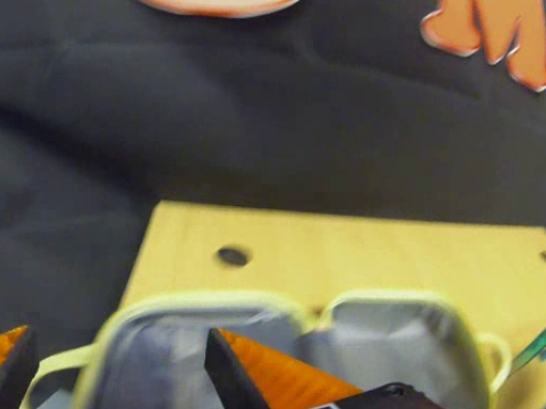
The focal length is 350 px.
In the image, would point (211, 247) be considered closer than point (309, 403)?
No

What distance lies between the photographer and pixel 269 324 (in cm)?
37.3

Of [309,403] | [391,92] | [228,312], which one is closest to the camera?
[309,403]

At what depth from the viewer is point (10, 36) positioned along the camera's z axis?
0.340 meters

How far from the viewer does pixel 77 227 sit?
570mm

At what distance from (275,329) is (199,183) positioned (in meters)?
0.338

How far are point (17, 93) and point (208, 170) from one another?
0.358 m

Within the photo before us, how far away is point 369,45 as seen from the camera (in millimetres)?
445

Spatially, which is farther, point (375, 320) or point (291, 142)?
point (291, 142)

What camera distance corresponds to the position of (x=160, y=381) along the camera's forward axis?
0.920 feet

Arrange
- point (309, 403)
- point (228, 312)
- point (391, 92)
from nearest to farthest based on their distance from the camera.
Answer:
point (309, 403) → point (228, 312) → point (391, 92)

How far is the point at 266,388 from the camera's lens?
0.338 feet

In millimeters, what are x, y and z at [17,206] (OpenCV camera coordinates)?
(-449, 9, 484)

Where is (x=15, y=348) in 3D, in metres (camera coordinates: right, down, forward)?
(-0.088, 0.065, 0.090)

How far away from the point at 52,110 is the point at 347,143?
488 millimetres

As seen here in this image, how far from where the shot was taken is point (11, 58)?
362mm

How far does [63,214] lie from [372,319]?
0.562 m

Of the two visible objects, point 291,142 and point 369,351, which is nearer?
point 369,351

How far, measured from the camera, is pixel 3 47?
347 millimetres

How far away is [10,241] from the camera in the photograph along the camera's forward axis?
0.490m

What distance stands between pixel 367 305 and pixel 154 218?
1.333ft

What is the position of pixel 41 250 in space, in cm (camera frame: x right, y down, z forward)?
(-43.2, 10.8, 53.5)

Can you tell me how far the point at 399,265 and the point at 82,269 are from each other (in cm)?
61.8
